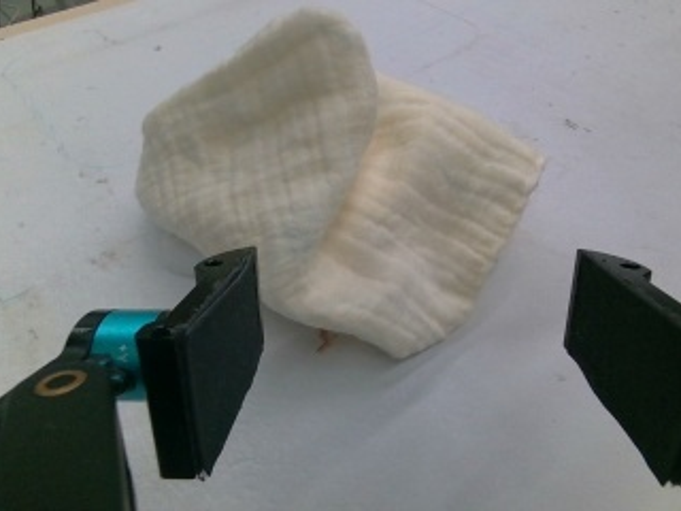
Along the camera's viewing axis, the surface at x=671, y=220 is 20.5 cm out.
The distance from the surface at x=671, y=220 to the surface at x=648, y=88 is 11.9 cm.
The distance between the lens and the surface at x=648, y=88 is 27.6 cm.
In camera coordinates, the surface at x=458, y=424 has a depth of 15.4 cm.
